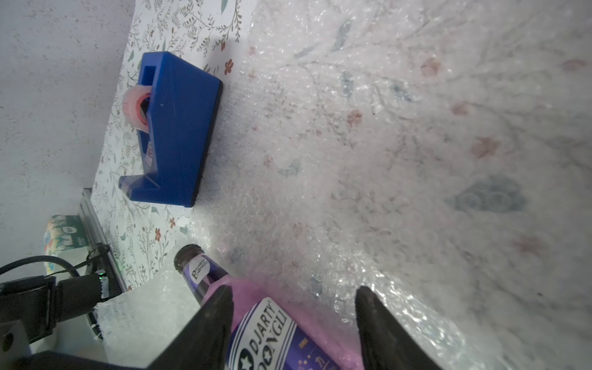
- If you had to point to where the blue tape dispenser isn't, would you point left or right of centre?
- right
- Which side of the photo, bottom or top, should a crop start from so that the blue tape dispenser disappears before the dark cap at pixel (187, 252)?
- top
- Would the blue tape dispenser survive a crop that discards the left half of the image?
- no
